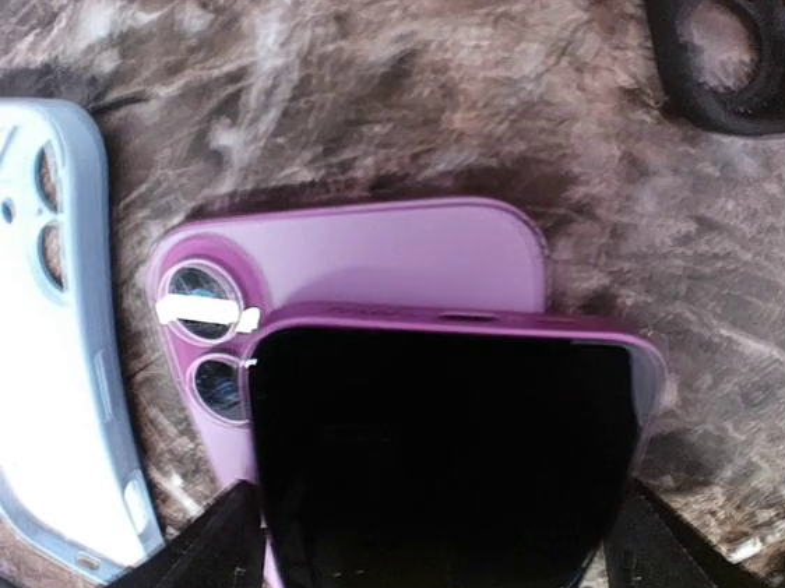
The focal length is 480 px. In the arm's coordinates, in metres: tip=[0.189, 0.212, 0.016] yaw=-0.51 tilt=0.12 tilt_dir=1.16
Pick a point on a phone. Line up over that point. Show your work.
Phone: at (444, 454)
Going straight down, the gripper lands at: (435, 510)
Error right in the picture ≈ 0.002 m
Error up in the picture ≈ 0.022 m
Picture right, in the arm's axes = (cos(yaw), sin(yaw)) = (cos(-0.51), sin(-0.51)) = (0.873, -0.488)
Picture up, in the arm's axes = (-sin(yaw), cos(yaw)) = (0.488, 0.873)
Move = error right × picture right + error up × picture up = 0.002 × (0.873, -0.488) + 0.022 × (0.488, 0.873) = (0.012, 0.018) m
Target = tip + move = (0.189, 0.212) + (0.012, 0.018) = (0.201, 0.230) m
Distance to move = √(0.012² + 0.018²) = 0.022 m
Lined up already (within 0.02 m)? 0.022 ≥ 0.02, so no
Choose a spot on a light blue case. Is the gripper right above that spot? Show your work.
Light blue case: at (76, 497)
Going straight down, the gripper lands at: (435, 510)
Error right in the picture ≈ -0.113 m
Error up in the picture ≈ -0.023 m (as if seen from straight overhead; perspective puts the point's pixel above the landing spot)
Picture right, in the arm's axes = (cos(yaw), sin(yaw)) = (cos(-0.51), sin(-0.51)) = (0.873, -0.488)
Picture up, in the arm's axes = (-sin(yaw), cos(yaw)) = (0.488, 0.873)
Move = error right × picture right + error up × picture up = -0.113 × (0.873, -0.488) + (-0.023) × (0.488, 0.873) = (-0.110, 0.035) m
Target = tip + move = (0.189, 0.212) + (-0.110, 0.035) = (0.079, 0.247) m
Distance to move = √((-0.110)² + 0.035²) = 0.115 m
Lined up (within 0.02 m)? 0.115 ≥ 0.02, so no
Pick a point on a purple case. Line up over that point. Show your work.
Purple case: at (457, 253)
Going straight down, the gripper lands at: (435, 510)
Error right in the picture ≈ 0.004 m
Error up in the picture ≈ 0.057 m
Picture right, in the arm's axes = (cos(yaw), sin(yaw)) = (cos(-0.51), sin(-0.51)) = (0.873, -0.488)
Picture up, in the arm's axes = (-sin(yaw), cos(yaw)) = (0.488, 0.873)
Move = error right × picture right + error up × picture up = 0.004 × (0.873, -0.488) + 0.057 × (0.488, 0.873) = (0.031, 0.048) m
Target = tip + move = (0.189, 0.212) + (0.031, 0.048) = (0.220, 0.260) m
Distance to move = √(0.031² + 0.048²) = 0.057 m
Lined up already (within 0.02 m)? 0.057 ≥ 0.02, so no
